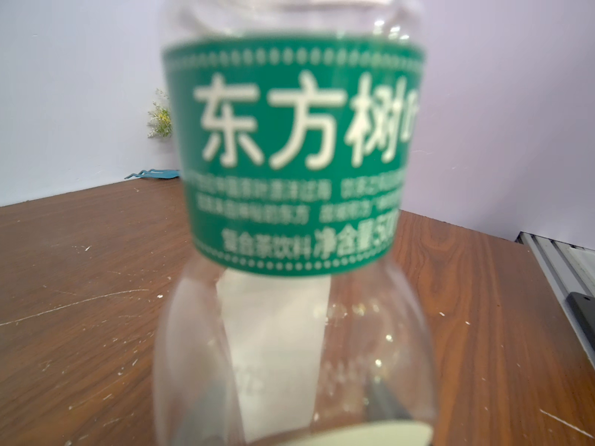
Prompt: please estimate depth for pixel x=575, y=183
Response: 43.6 cm

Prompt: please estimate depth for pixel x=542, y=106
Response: 42.7 cm

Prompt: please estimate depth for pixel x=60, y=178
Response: 43.9 cm

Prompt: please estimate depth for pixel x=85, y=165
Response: 46.8 cm

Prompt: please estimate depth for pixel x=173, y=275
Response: 26.6 cm

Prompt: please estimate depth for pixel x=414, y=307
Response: 25.8 cm

